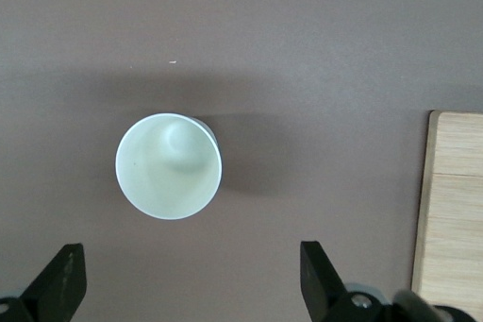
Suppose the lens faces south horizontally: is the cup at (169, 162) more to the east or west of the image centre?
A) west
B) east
B) east
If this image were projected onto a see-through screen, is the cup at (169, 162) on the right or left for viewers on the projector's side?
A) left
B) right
A) left
